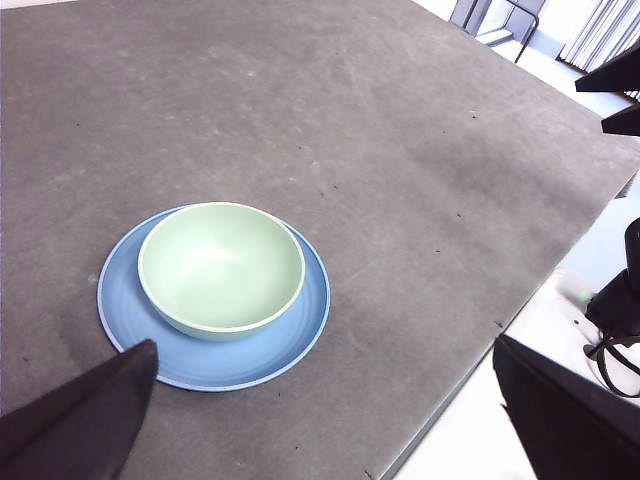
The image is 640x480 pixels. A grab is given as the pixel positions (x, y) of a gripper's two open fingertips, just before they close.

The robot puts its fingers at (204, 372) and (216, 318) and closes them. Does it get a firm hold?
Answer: Yes

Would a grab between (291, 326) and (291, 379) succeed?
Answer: No

